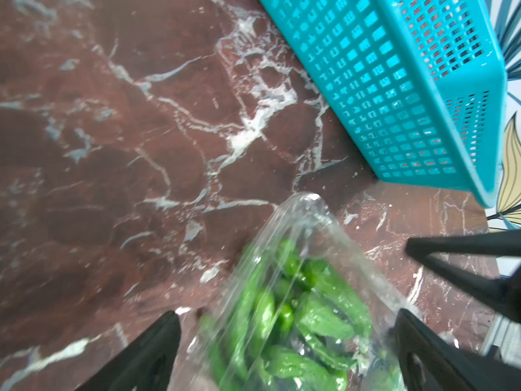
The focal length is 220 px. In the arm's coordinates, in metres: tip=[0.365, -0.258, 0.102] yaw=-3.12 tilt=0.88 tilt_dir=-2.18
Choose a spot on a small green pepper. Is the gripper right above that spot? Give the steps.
Small green pepper: pixel (264, 314)
Where the gripper would land: (221, 288)
Gap right in the picture ≈ 0.019 m
Gap up in the picture ≈ -0.012 m
Picture right, in the arm's axes = (cos(yaw), sin(yaw)) = (cos(-3.12), sin(-3.12)) = (-1.000, -0.022)
Picture up, in the arm's axes = (-sin(yaw), cos(yaw)) = (0.022, -1.000)
Move = gap right × picture right + gap up × picture up = 0.019 × (-1.000, -0.022) + (-0.012) × (0.022, -1.000) = (-0.019, 0.012) m
Target = tip + move = (0.365, -0.258) + (-0.019, 0.012) = (0.346, -0.246) m
Length of the move = √((-0.019)² + 0.012²) = 0.022 m
Lined up (within 0.02 m)? 0.022 ≥ 0.02, so no
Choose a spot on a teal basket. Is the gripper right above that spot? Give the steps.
Teal basket: pixel (402, 63)
Where the gripper would land: (221, 288)
Gap right in the picture ≈ 0.090 m
Gap up in the picture ≈ 0.149 m
Picture right, in the arm's axes = (cos(yaw), sin(yaw)) = (cos(-3.12), sin(-3.12)) = (-1.000, -0.022)
Picture up, in the arm's axes = (-sin(yaw), cos(yaw)) = (0.022, -1.000)
Move = gap right × picture right + gap up × picture up = 0.090 × (-1.000, -0.022) + 0.149 × (0.022, -1.000) = (-0.087, -0.151) m
Target = tip + move = (0.365, -0.258) + (-0.087, -0.151) = (0.278, -0.409) m
Length of the move = √((-0.087)² + (-0.151)²) = 0.174 m
Lined up (within 0.02 m)? 0.174 ≥ 0.02, so no
